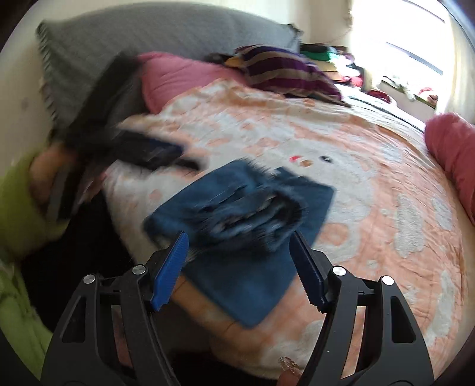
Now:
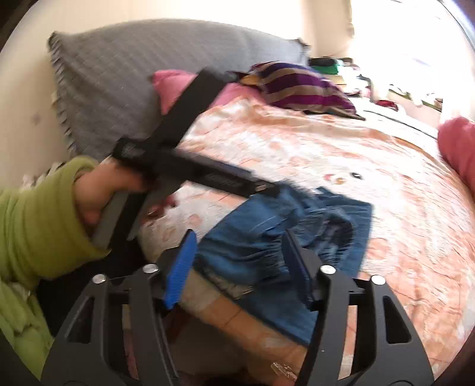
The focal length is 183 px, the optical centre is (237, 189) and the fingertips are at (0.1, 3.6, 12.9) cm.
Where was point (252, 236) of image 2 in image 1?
[195, 210]
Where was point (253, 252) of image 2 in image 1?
[196, 224]
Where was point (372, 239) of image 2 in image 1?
[329, 224]
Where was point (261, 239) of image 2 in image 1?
[203, 212]
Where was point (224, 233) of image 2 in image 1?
[174, 207]
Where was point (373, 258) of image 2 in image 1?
[327, 243]
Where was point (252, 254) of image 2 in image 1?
[194, 225]
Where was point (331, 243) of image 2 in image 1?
[274, 221]
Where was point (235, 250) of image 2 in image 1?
[182, 222]
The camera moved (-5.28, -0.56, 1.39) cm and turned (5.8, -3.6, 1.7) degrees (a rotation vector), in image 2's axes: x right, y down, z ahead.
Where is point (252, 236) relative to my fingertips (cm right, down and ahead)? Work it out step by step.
Same point in image 1: (195, 210)
Lens distortion: small
With the camera's turn undone = (195, 210) rotated by (-5.8, 3.6, -1.7) degrees = (207, 230)
Shift in x = 207 - 252 = -45 px
Pixels from centre = 207 - 237 = -30 px
Depth = (focal length * move right - pixels from centre * move ahead) / shift = (183 * (-5.28) - (-30) * 1.39) / (-45) = (-966.24 - (-41.7)) / (-45) = -924.54 / (-45) = 20.5 cm
Right of the camera ~ 1.8 cm
Down from the camera ~ 5.4 cm
From the fingertips = (right, down, depth) - fingertips = (1.8, 5.4, 20.5) - (0.1, 3.6, 12.9) = (1.7, 1.8, 7.6) cm
Between the fingers? no
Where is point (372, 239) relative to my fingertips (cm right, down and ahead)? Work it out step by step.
Same point in image 1: (329, 224)
Lens distortion: too large to triangulate
Depth by eye ~ 22.1 cm
Right of the camera ~ 21.2 cm
Down from the camera ~ 7.9 cm
From the fingertips = (right, down, depth) - fingertips = (21.2, 7.9, 22.1) - (0.1, 3.6, 12.9) = (21.1, 4.3, 9.2) cm
Between the fingers? no
